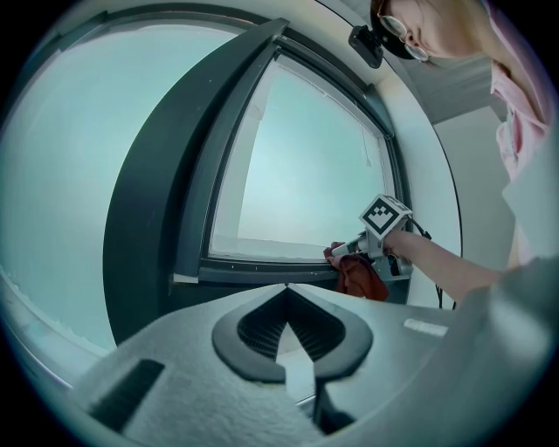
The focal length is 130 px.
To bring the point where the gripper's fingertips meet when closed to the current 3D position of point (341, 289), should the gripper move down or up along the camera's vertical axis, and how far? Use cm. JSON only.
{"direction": "down", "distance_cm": 9.3}

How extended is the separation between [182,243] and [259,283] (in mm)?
124

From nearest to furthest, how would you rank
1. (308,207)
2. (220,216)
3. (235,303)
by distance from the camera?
(235,303) → (220,216) → (308,207)

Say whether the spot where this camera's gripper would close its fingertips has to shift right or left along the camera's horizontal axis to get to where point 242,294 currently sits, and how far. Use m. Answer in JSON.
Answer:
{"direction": "left", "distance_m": 0.037}

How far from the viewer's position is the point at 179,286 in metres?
0.145

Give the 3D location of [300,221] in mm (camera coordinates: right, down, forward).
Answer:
(47, -1, 330)

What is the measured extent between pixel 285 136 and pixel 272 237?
278mm

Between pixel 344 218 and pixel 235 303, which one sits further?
pixel 344 218

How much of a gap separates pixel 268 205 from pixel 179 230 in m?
0.188

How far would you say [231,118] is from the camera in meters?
0.182

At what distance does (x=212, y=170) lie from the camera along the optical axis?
0.546 ft

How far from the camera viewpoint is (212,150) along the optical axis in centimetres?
16.7

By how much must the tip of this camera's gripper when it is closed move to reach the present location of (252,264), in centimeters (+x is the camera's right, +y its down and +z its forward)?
(-5.6, 1.7, 9.9)

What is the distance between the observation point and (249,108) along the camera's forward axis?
28.7cm

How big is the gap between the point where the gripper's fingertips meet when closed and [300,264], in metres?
0.146

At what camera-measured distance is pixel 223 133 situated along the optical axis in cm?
17.5

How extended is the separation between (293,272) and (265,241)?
0.094 m

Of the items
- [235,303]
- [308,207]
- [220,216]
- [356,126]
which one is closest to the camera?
[235,303]

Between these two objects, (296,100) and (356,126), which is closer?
(296,100)

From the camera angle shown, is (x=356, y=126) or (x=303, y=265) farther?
(x=356, y=126)

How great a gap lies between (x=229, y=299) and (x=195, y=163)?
175 millimetres

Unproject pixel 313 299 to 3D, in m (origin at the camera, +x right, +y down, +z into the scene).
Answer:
(0.020, 0.052, 0.079)

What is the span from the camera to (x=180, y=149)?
4.82 inches

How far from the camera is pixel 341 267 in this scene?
26.5cm

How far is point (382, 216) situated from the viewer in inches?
8.19

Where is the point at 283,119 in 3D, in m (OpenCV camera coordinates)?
(0.003, -0.306, 0.337)

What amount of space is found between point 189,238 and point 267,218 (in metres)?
0.171
